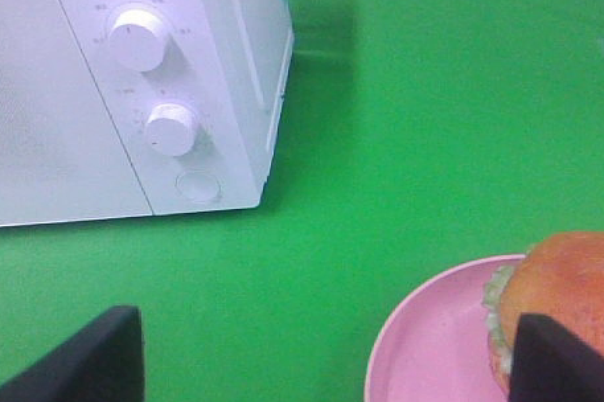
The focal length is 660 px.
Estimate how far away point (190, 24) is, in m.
0.436
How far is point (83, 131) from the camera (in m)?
0.499
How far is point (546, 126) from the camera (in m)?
0.597
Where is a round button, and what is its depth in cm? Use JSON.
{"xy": [139, 35], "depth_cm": 42.6}
